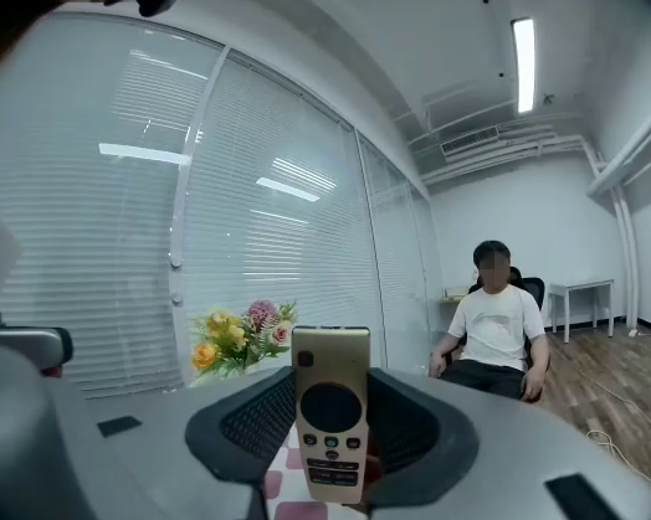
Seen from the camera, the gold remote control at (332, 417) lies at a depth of 0.089 meters.
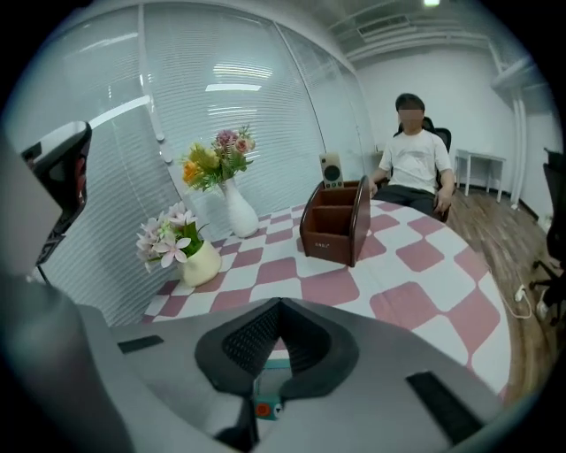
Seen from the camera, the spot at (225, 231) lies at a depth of 0.591 meters.
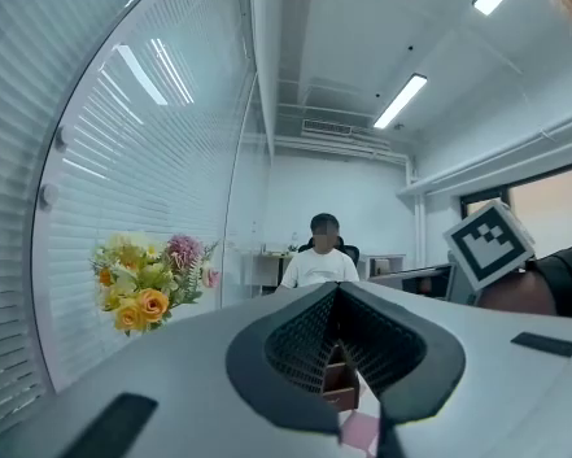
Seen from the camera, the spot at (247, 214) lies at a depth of 1.993 meters.
